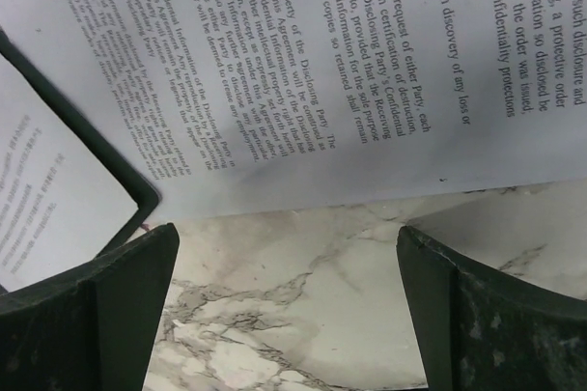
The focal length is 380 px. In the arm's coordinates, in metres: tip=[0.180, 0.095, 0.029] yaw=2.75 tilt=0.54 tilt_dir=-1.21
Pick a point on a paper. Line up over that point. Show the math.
Paper: pixel (260, 82)
Spot straight below the gripper: (303, 213)
Gap right in the image: about -0.015 m
Gap up in the image: about 0.055 m
Image right, in the arm's axes = (cos(yaw), sin(yaw)) = (cos(2.75), sin(2.75)) = (-0.924, 0.382)
Image up, in the arm's axes = (-sin(yaw), cos(yaw)) = (-0.382, -0.924)
Move = gap right * image right + gap up * image up = -0.015 * (-0.924, 0.382) + 0.055 * (-0.382, -0.924) = (-0.007, -0.057) m
New position = tip + move = (0.180, 0.095) + (-0.007, -0.057) = (0.173, 0.038) m
Length of the move = sqrt((-0.007)^2 + (-0.057)^2) = 0.057 m
Lined up to begin with (within 0.02 m)? 0.057 >= 0.02, so no
